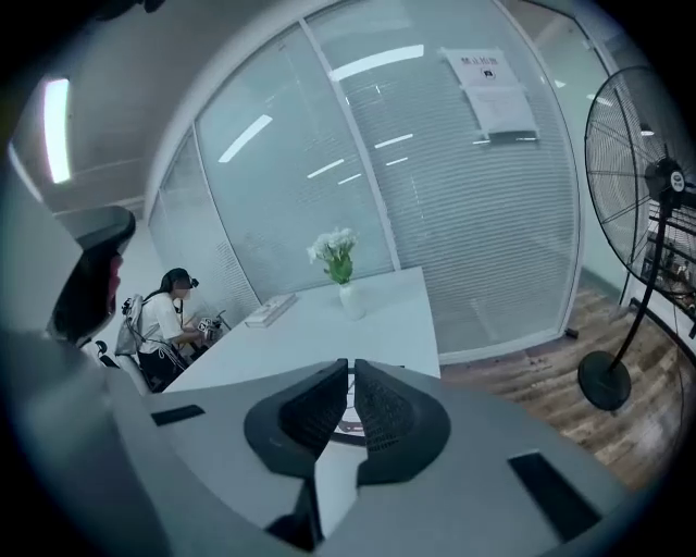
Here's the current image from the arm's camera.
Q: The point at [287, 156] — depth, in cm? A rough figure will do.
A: ~70 cm.
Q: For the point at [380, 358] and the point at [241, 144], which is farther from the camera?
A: The point at [241, 144].
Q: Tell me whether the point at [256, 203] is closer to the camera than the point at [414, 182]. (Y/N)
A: N.
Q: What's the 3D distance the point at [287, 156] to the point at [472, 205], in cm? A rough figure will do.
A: ~92 cm.
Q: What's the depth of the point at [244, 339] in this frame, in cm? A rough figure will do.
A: ~63 cm.
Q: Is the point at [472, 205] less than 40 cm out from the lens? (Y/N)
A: N.
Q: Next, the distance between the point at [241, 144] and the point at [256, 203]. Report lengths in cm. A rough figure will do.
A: ~40 cm.
